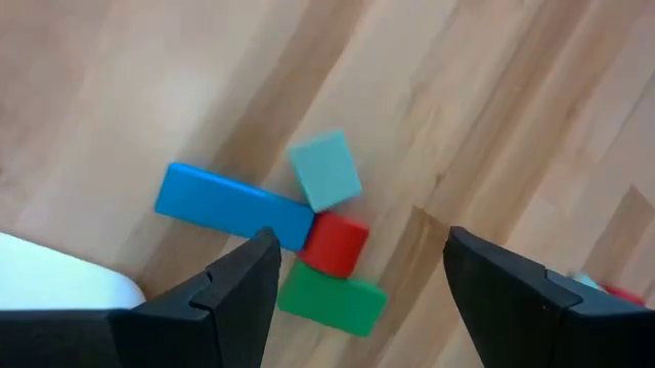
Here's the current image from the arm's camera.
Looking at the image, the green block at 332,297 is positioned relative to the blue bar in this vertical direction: down.
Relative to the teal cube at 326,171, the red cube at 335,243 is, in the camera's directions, 4 mm to the right, 39 mm down and 9 mm forward.
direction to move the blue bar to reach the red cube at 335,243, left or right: right
